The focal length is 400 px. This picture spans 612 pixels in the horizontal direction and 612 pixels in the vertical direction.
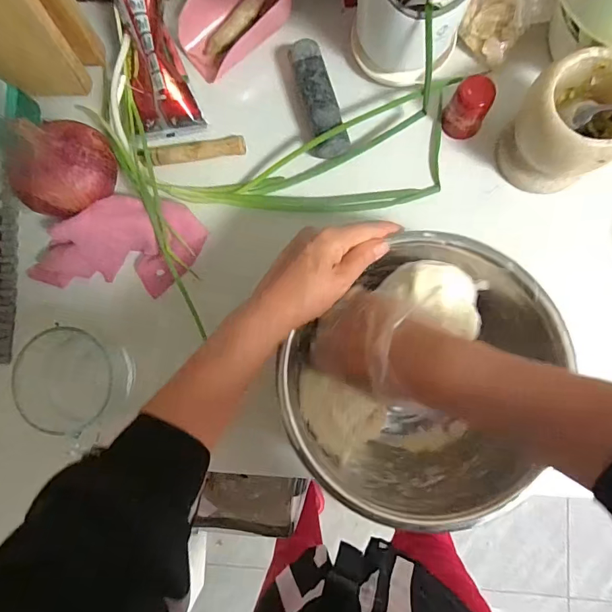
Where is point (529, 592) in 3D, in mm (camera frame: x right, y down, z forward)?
(629, 804, 1123)

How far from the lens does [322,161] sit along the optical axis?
0.480 m

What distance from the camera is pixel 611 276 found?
1.504ft

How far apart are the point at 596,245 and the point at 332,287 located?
1.157 feet

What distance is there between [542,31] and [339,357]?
0.436 m

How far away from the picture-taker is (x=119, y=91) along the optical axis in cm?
46.5

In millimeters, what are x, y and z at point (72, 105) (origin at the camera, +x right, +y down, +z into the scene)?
(-300, -258, 514)

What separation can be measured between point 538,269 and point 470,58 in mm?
273

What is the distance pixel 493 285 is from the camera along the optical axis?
1.237ft

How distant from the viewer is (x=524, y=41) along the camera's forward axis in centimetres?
45.7

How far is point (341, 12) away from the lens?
1.647 feet

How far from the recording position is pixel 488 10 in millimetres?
440

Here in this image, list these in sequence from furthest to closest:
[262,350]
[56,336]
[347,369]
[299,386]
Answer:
[56,336] → [299,386] → [347,369] → [262,350]

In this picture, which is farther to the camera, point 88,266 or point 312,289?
point 88,266

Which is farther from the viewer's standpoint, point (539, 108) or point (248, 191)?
point (248, 191)

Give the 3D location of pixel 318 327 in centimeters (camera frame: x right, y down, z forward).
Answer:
(1.2, 2.1, 38.4)

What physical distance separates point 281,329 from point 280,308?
0.053ft

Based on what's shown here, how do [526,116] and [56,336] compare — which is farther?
[56,336]

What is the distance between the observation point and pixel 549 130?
36.7cm

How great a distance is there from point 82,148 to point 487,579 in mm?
1466

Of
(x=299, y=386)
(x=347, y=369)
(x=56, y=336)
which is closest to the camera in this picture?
(x=347, y=369)

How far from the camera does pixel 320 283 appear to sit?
0.323m

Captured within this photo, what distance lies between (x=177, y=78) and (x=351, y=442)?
44.6 centimetres
